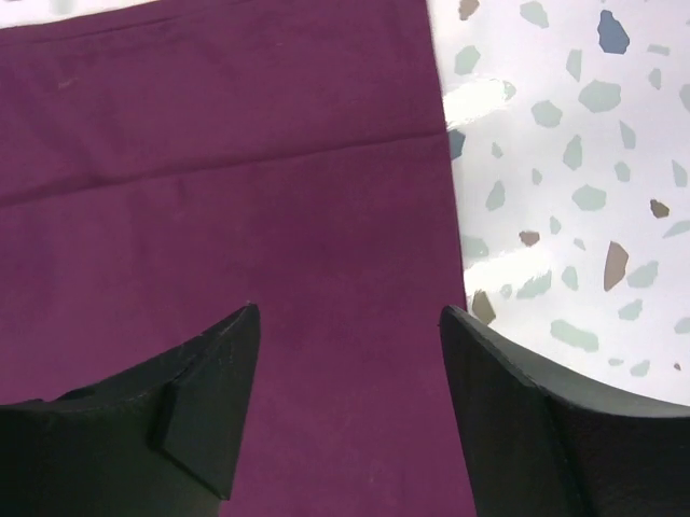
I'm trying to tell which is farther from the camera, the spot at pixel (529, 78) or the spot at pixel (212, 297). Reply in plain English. Of the two, the spot at pixel (529, 78) and the spot at pixel (212, 297), the farther is the spot at pixel (212, 297).
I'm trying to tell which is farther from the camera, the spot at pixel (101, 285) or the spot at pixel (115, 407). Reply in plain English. Of the two, the spot at pixel (101, 285) and the spot at pixel (115, 407), the farther is the spot at pixel (101, 285).
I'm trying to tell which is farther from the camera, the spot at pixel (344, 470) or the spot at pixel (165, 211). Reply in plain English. Of the two, the spot at pixel (344, 470) and the spot at pixel (165, 211), the farther is the spot at pixel (344, 470).
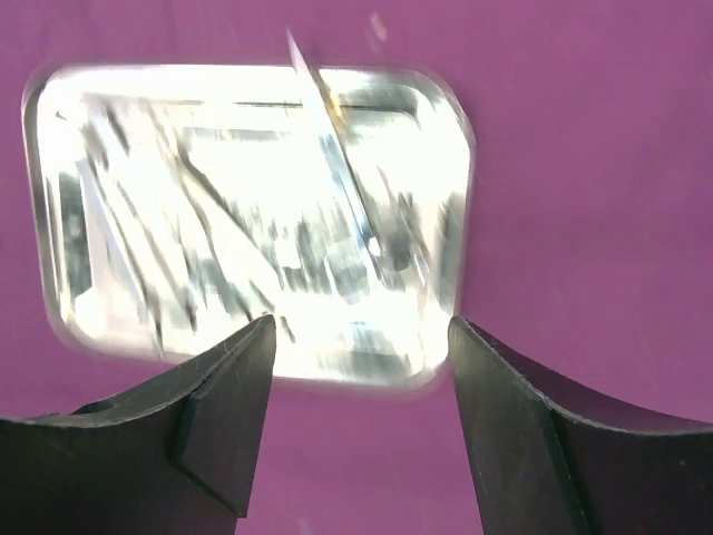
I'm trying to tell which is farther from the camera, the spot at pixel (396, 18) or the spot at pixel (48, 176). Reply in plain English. Of the two, the spot at pixel (396, 18) and the spot at pixel (48, 176), the farther is the spot at pixel (48, 176).
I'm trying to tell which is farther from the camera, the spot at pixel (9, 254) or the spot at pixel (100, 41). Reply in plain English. Of the two, the spot at pixel (9, 254) and the spot at pixel (100, 41), the farther is the spot at pixel (9, 254).
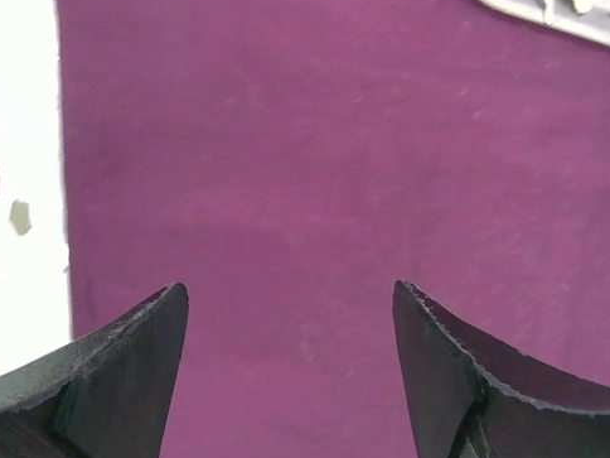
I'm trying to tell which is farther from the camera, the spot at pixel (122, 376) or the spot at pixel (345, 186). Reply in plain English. Of the two, the spot at pixel (122, 376) and the spot at pixel (345, 186), the farther is the spot at pixel (345, 186).
